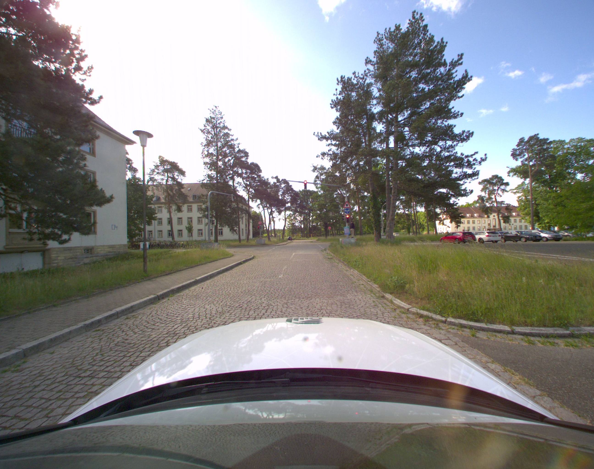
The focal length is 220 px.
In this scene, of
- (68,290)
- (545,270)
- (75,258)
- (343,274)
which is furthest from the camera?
(75,258)

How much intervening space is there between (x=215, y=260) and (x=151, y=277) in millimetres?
5726

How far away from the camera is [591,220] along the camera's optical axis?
69.3ft

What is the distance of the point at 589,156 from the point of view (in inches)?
848

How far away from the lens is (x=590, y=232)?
881 inches

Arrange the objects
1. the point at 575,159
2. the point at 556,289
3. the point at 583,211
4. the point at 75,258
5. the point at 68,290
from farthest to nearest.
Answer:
the point at 575,159 > the point at 583,211 > the point at 75,258 > the point at 68,290 > the point at 556,289

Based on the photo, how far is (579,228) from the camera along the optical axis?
23.8 meters

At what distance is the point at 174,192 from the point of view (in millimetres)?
54582

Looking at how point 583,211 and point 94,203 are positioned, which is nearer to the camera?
point 94,203

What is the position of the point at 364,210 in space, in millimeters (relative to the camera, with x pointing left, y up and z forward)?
(-12762, 4528, 44649)

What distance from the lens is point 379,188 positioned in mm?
26412

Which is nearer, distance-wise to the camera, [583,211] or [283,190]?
[583,211]

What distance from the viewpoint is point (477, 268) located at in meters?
5.55

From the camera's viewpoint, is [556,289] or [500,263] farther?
[500,263]

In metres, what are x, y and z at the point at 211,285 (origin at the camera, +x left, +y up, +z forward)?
(3.00, -1.74, 7.45)

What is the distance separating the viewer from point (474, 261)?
664 centimetres

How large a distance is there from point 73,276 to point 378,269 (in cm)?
972

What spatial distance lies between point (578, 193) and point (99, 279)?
39786mm

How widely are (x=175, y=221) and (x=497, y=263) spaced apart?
7128 cm

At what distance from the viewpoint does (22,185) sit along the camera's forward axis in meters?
9.91

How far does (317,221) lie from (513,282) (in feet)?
154

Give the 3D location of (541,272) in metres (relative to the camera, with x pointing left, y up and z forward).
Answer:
(-5.58, -0.91, 5.16)

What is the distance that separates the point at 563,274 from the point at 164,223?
244 feet
